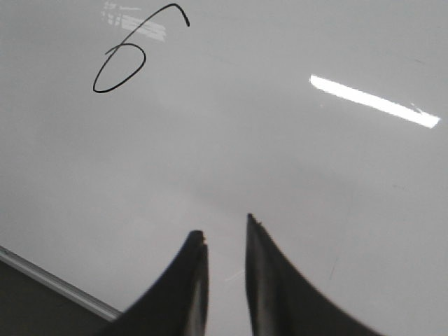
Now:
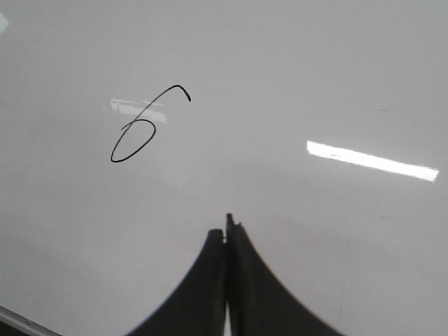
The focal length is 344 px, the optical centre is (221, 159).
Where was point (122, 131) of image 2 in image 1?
[106, 55]
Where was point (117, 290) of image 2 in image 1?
[99, 230]
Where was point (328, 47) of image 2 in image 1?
out of view
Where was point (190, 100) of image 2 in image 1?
[188, 24]
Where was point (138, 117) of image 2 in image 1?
[126, 40]
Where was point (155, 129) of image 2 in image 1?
[144, 57]
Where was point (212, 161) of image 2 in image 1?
[210, 102]
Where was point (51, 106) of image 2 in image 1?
[24, 16]
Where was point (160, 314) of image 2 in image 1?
on the gripper
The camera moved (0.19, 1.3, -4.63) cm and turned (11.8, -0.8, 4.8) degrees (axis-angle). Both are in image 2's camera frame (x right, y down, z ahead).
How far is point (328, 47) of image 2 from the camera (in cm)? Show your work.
In image 1: out of view, so can't triangulate
Depth ≈ 34.0 cm
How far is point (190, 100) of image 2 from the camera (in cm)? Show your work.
In image 1: (188, 24)
Lens distortion: small
With the camera's turn undone = (188, 24) rotated by (-11.8, 0.8, -4.8) degrees = (187, 103)
Shift in x = 187 - 190 = -3 px, too small to triangulate
Depth ≈ 38.5 cm
